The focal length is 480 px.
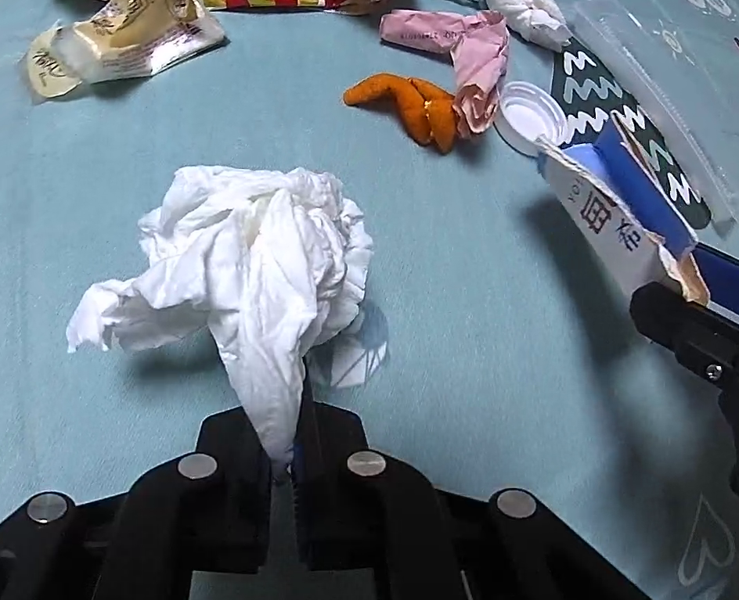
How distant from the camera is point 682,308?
12.8cm

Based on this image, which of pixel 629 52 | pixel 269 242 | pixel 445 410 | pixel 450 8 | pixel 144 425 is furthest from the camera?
pixel 629 52

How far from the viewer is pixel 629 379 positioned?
0.650ft

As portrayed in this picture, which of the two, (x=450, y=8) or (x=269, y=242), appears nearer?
(x=269, y=242)

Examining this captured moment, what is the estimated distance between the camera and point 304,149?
0.191 metres

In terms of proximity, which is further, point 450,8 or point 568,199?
point 450,8

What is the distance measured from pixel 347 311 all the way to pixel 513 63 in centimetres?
19.4

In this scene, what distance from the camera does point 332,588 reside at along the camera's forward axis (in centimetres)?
14.5

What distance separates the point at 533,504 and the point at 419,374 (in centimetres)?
10.1

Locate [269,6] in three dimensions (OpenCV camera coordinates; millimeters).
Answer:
(-47, -153, 213)

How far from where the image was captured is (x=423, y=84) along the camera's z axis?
19.9 cm

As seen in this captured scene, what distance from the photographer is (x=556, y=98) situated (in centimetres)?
24.1

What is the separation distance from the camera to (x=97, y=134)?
0.171 m

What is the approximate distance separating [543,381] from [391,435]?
0.068 meters

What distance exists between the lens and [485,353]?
0.603 ft

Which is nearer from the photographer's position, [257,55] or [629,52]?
[257,55]

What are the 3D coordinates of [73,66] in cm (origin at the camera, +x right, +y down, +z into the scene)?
(-12.4, -10.0, 15.9)

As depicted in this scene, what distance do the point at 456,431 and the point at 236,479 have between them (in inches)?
4.32

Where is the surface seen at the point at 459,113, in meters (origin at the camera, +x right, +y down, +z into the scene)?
(0.039, -0.075, 0.185)

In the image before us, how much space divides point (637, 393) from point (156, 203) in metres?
0.225

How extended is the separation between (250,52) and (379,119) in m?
0.070

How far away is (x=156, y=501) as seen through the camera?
0.068m

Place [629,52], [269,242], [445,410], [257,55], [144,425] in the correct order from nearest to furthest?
1. [269,242]
2. [144,425]
3. [445,410]
4. [257,55]
5. [629,52]
